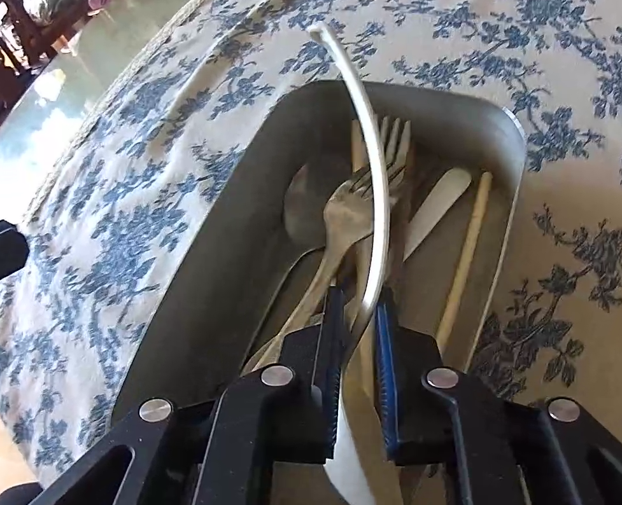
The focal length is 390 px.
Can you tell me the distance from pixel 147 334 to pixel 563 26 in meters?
0.340

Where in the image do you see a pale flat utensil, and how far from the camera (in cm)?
(441, 199), 18.7 cm

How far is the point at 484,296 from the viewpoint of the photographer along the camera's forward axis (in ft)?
0.542

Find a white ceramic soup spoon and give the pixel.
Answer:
[380, 221]

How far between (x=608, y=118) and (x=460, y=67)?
0.108 meters

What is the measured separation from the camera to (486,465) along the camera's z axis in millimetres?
54

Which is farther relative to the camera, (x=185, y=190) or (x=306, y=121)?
(x=185, y=190)

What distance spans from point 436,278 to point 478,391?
10.8 cm

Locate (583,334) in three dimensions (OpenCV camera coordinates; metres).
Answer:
(0.120, 0.041, 0.143)

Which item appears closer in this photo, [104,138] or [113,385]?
[113,385]

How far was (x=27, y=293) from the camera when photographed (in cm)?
28.5

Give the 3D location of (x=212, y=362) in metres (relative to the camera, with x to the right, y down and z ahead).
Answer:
(-0.051, 0.057, 0.192)

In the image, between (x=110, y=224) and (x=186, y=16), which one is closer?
(x=110, y=224)

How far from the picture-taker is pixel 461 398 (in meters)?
0.071

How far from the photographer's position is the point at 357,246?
169 millimetres

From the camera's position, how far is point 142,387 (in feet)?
0.510

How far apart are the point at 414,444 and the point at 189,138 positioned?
10.85 inches

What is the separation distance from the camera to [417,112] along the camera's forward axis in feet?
0.573

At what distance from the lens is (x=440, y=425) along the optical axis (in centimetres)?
7.0
